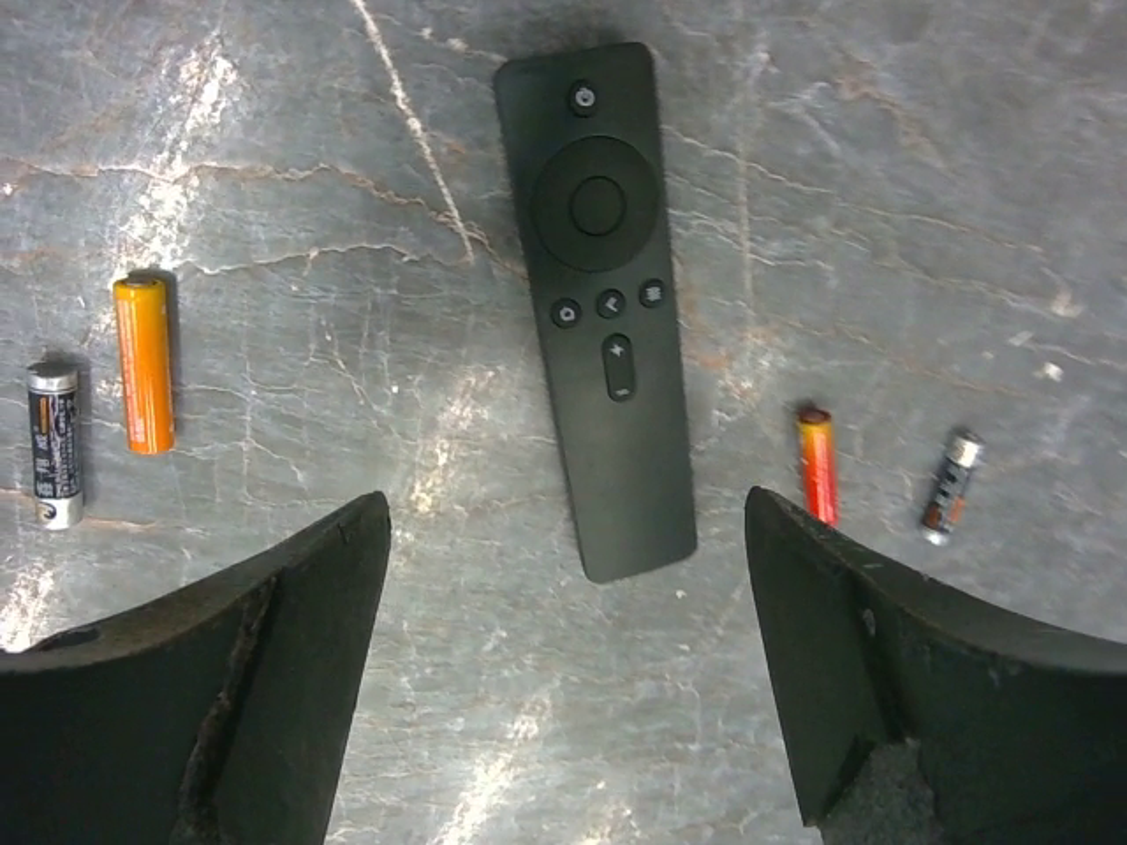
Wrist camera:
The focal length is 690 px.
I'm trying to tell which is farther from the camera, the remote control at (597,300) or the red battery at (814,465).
The red battery
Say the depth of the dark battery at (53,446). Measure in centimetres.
~16.7 centimetres
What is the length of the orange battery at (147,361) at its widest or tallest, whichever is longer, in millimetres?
~44 millimetres
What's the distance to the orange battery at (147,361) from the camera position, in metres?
~0.164 metres
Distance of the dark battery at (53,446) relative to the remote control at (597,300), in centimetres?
~13.9 centimetres
